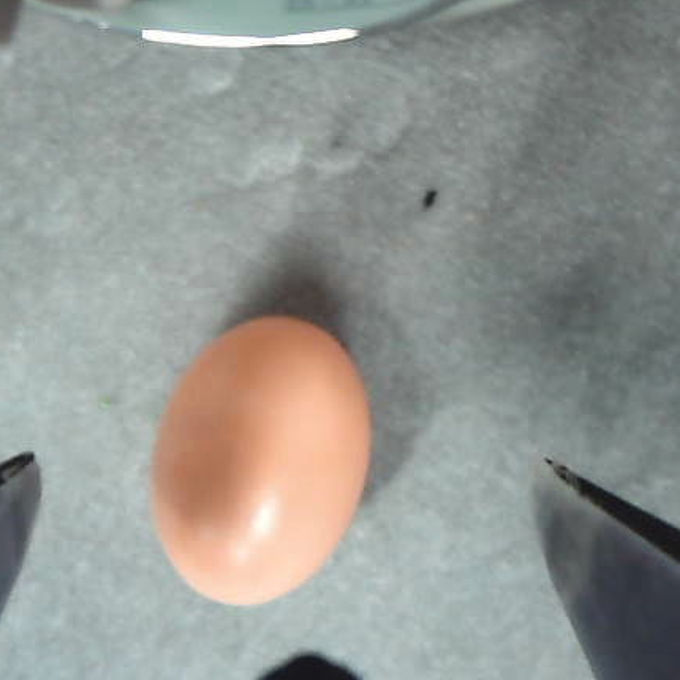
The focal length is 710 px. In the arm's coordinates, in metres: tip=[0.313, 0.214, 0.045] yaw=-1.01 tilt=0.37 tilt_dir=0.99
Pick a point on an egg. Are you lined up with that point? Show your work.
Egg: pixel (264, 432)
Where the gripper would land: (299, 473)
Offset right in the image ~ -0.006 m
Offset up in the image ~ 0.009 m
Image right, in the arm's axes = (cos(yaw), sin(yaw)) = (cos(-1.01), sin(-1.01)) = (0.532, -0.847)
Image up, in the arm's axes = (-sin(yaw), cos(yaw)) = (0.847, 0.532)
Move = offset right * image right + offset up * image up = -0.006 * (0.532, -0.847) + 0.009 * (0.847, 0.532) = (0.004, 0.010) m
Target = tip + move = (0.313, 0.214) + (0.004, 0.010) = (0.317, 0.224) m
Distance to move = sqrt(0.004**2 + 0.010**2) = 0.011 m
Lined up (within 0.02 m)? 0.011 < 0.02, so yes
